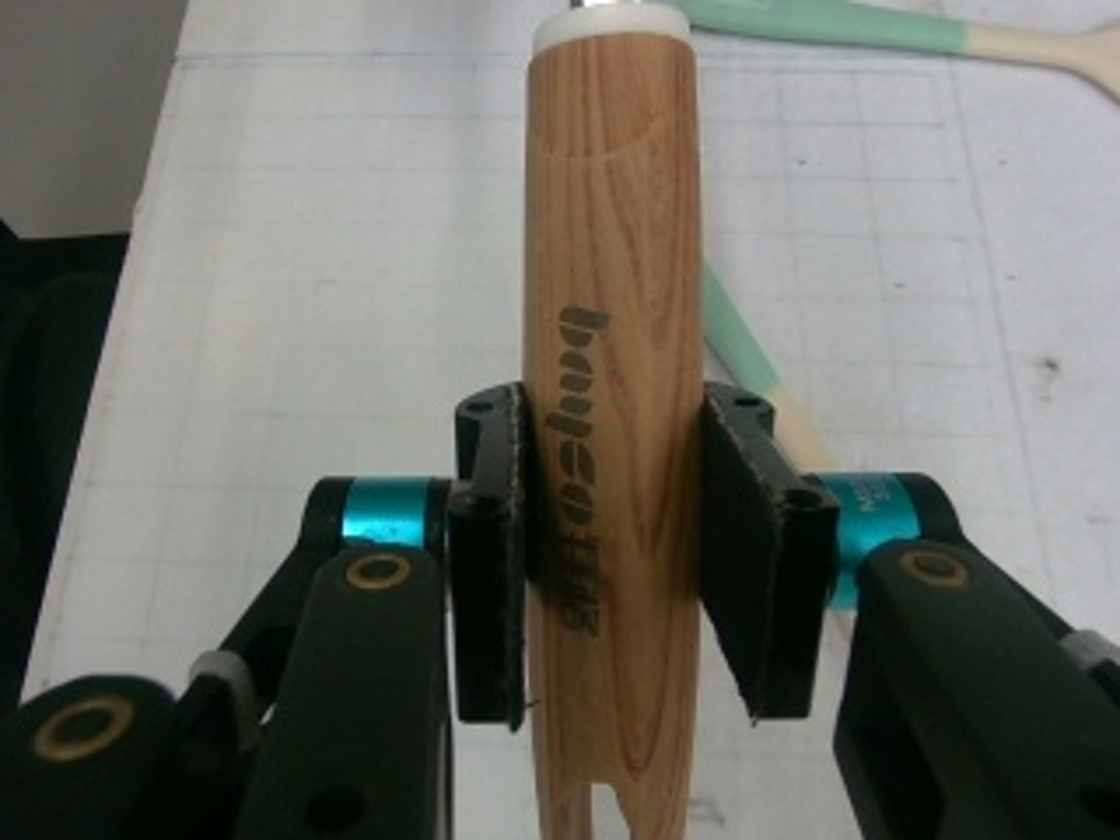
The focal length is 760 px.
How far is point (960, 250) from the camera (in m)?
0.213
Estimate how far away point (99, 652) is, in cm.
18.4
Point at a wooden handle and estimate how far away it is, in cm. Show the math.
Location: (614, 341)
Opposite edges: (533, 423), (698, 423)
Size in pixels = 698 - 533 = 165 px
Actual size ≈ 1.8 cm
Distance from the camera = focal length × actual size / size in pixels = 760 × 1.8 / 165 = 8.3 cm
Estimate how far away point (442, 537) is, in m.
0.072
